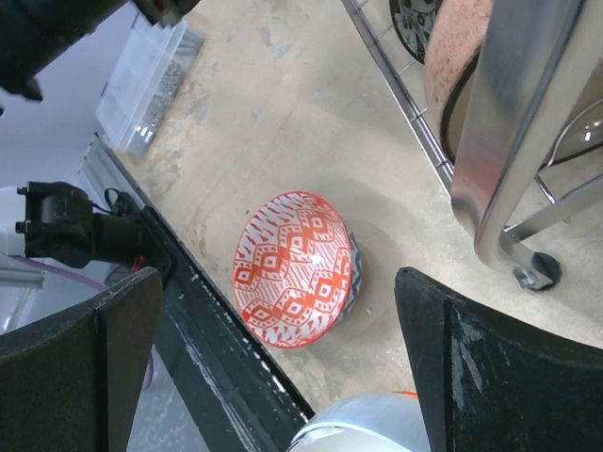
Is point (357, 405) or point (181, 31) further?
point (181, 31)

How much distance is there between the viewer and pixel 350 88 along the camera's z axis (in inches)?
14.70

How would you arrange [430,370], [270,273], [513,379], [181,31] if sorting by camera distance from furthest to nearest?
[181,31]
[270,273]
[430,370]
[513,379]

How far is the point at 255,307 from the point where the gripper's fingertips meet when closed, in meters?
0.193

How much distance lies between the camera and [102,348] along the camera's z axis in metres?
0.097

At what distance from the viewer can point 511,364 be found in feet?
0.251

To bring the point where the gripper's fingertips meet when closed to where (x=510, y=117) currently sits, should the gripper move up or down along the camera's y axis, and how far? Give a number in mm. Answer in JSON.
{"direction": "up", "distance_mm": 40}

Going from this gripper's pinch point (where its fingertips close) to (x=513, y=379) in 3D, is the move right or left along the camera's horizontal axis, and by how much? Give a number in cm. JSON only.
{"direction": "right", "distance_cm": 4.7}

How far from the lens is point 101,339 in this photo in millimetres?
97

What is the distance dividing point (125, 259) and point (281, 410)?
0.298 m

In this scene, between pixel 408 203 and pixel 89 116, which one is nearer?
pixel 408 203

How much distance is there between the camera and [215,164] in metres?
0.487

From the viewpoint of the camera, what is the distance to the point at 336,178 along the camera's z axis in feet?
1.194

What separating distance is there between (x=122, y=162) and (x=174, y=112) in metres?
0.150

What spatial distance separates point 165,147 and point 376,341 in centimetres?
41.2

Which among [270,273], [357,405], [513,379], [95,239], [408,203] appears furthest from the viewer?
[95,239]

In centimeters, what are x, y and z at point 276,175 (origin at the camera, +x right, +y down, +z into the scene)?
(-2.6, -5.1, 41.4)

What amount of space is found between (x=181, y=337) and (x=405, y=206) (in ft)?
0.965

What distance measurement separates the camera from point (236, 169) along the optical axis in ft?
1.501

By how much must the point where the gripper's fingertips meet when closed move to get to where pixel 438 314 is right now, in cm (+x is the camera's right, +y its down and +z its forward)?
(4.5, 0.6, -3.9)

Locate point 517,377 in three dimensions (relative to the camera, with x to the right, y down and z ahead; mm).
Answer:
(39, 27, 74)

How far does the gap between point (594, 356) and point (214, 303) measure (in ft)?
1.301

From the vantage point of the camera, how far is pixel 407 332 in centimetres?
13.9

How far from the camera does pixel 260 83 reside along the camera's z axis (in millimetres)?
458

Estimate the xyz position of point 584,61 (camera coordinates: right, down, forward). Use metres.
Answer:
(0.047, -0.027, 0.069)

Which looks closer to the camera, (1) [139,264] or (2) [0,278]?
(1) [139,264]

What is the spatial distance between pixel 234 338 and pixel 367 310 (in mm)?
155
